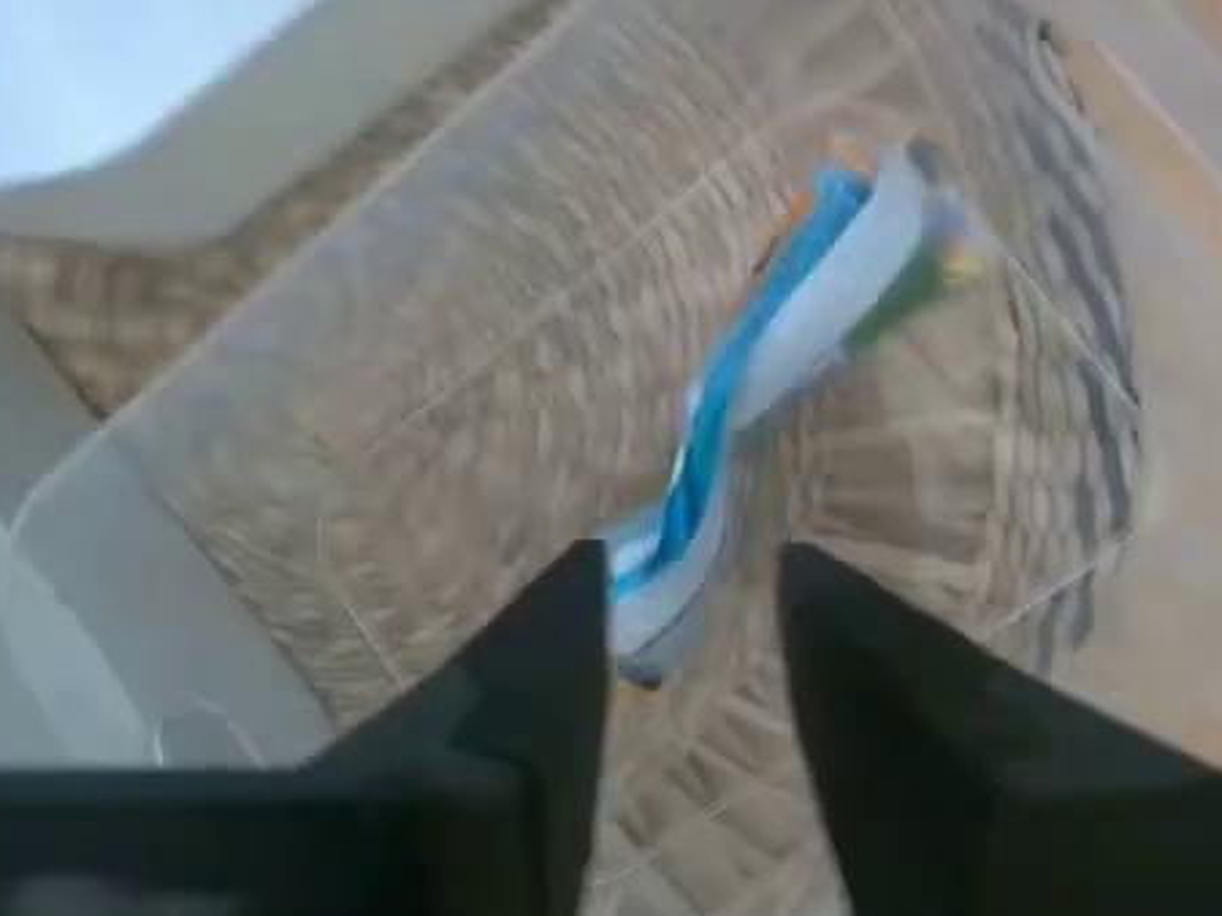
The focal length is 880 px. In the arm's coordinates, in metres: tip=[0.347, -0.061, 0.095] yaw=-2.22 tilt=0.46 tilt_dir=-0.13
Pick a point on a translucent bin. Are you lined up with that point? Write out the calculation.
Translucent bin: pixel (1139, 464)
Spot straight below the gripper: (758, 538)
Offset right in the picture ≈ 0.079 m
Offset up in the picture ≈ 0.016 m
Picture right, in the arm's axes = (cos(yaw), sin(yaw)) = (cos(-2.22), sin(-2.22)) = (-0.605, -0.797)
Picture up, in the arm's axes = (-sin(yaw), cos(yaw)) = (0.797, -0.605)
Move = offset right × picture right + offset up × picture up = 0.079 × (-0.605, -0.797) + 0.016 × (0.797, -0.605) = (-0.035, -0.073) m
New position = tip + move = (0.347, -0.061) + (-0.035, -0.073) = (0.312, -0.134) m
Distance to move = √((-0.035)² + (-0.073)²) = 0.081 m
Lined up (within 0.02 m)? 0.081 ≥ 0.02, so no
